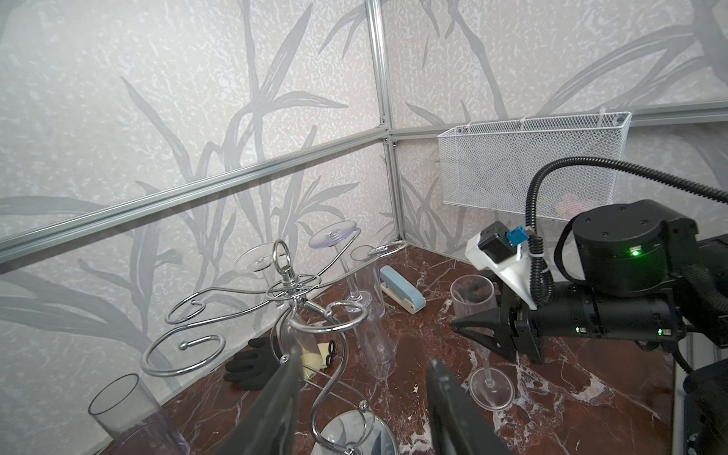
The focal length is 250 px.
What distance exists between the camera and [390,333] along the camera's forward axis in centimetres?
60.8

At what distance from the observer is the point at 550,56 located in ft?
1.744

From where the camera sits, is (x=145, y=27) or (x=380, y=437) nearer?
(x=380, y=437)

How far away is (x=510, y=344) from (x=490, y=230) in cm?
12.3

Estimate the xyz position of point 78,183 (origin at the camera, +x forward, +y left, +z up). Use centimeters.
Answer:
(44.5, 49.7, 7.1)

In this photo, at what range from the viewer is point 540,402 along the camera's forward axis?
42.5cm

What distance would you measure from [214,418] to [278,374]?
588 mm

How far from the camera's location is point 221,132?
22.72 inches

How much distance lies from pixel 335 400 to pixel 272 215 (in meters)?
0.441

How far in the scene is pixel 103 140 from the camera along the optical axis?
0.456 metres

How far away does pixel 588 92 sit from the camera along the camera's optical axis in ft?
1.676

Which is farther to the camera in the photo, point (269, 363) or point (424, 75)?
point (424, 75)

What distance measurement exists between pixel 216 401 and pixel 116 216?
1.294ft

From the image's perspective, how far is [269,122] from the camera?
64.5 cm

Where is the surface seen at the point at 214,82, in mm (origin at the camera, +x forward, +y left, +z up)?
(550, 321, 291)

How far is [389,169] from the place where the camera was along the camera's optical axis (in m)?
0.945
